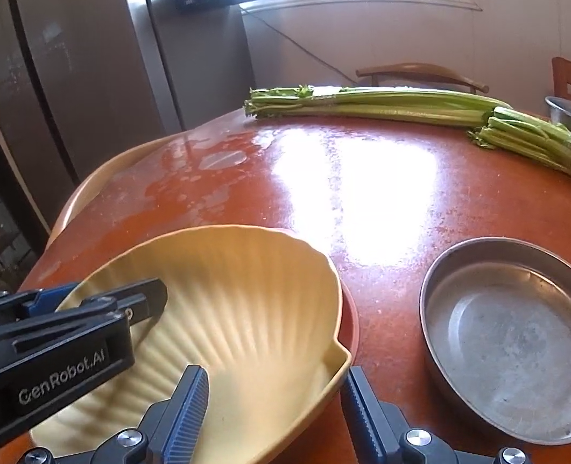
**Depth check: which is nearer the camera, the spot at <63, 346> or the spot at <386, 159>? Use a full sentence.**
Looking at the spot at <63, 346> and the spot at <386, 159>, the camera sits closer to the spot at <63, 346>.

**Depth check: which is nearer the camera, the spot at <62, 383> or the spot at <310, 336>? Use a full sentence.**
Looking at the spot at <62, 383> and the spot at <310, 336>, the camera sits closer to the spot at <62, 383>.

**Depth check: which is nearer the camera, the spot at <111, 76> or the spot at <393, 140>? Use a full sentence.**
Looking at the spot at <111, 76> and the spot at <393, 140>, the camera sits closer to the spot at <393, 140>.

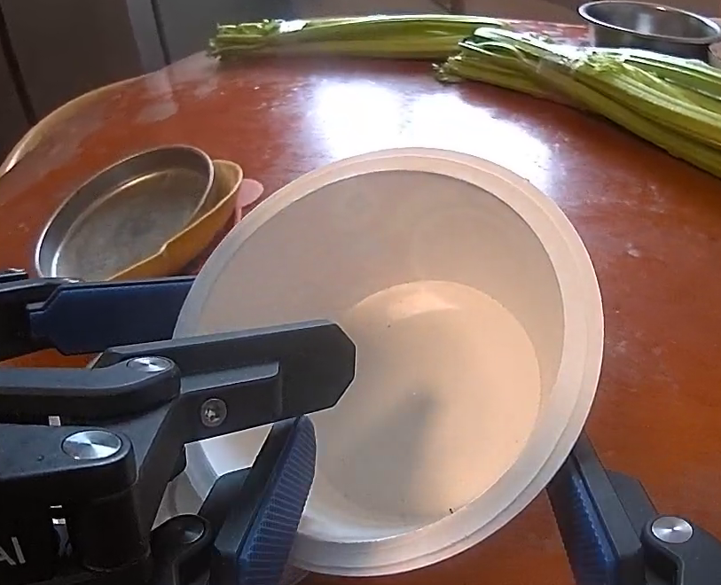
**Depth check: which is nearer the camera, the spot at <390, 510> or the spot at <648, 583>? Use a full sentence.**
Looking at the spot at <390, 510> and the spot at <648, 583>, the camera sits closer to the spot at <648, 583>.

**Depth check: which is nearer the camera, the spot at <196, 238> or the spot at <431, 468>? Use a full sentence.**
Looking at the spot at <196, 238> and the spot at <431, 468>, the camera sits closer to the spot at <431, 468>.

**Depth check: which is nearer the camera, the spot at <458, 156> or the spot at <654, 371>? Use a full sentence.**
Looking at the spot at <458, 156> and the spot at <654, 371>, the camera sits closer to the spot at <458, 156>.

